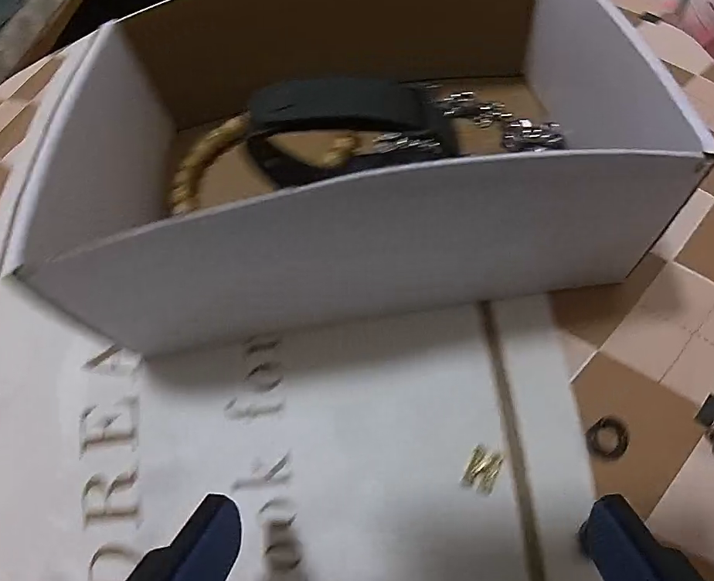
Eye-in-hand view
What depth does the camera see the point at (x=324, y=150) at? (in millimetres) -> Close to 192 mm.
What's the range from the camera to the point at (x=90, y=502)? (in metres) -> Estimated at 0.14 m.
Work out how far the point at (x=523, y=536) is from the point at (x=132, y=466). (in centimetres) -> My estimate is 13 cm.
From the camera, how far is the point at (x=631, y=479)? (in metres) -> Maybe 0.12 m.
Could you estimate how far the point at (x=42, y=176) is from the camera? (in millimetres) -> It's about 113 mm away.
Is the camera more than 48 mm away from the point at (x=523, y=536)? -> yes
